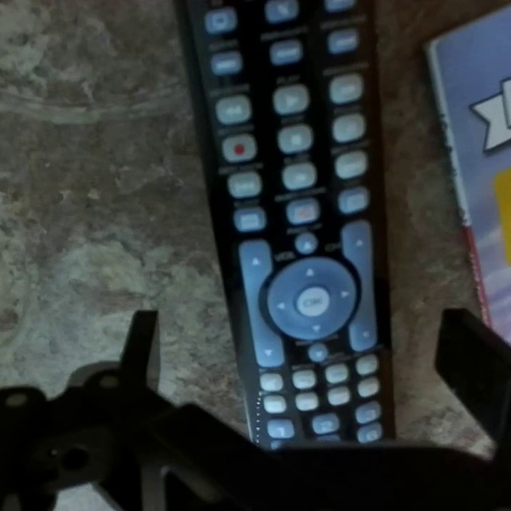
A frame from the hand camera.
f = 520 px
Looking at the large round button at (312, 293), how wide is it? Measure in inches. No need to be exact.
I'd say 1 inch.
